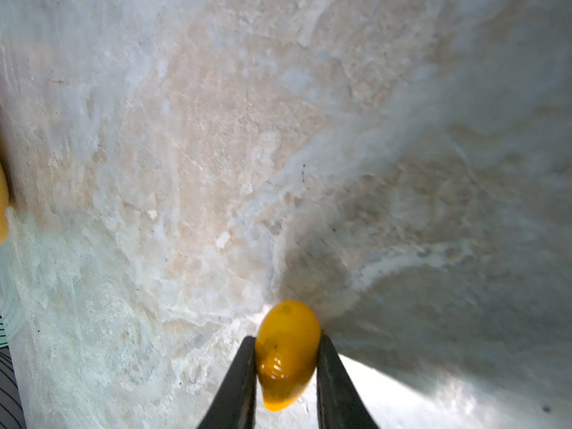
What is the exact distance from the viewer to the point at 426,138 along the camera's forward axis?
0.238ft

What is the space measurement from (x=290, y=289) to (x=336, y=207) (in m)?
0.04

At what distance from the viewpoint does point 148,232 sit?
0.14m

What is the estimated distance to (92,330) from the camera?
8.21 inches

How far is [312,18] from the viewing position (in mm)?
81

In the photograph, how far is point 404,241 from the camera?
80mm

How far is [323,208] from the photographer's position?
9.1 cm

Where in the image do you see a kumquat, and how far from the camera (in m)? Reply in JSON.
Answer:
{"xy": [287, 356], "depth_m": 0.080}

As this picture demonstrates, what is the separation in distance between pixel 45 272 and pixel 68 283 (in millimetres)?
49

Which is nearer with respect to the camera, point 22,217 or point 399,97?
point 399,97

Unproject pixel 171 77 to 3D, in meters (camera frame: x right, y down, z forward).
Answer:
(-0.055, -0.062, 0.114)

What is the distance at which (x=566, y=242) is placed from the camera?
63 millimetres

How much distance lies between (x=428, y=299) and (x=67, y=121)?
0.23 meters

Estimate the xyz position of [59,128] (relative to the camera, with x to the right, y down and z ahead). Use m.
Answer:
(-0.167, -0.059, 0.173)

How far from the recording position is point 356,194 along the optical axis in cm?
8.5

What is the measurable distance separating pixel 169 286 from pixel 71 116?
0.13 meters

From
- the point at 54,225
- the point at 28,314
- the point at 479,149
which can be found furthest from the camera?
the point at 28,314

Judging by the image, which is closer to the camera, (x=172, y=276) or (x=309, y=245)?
(x=309, y=245)
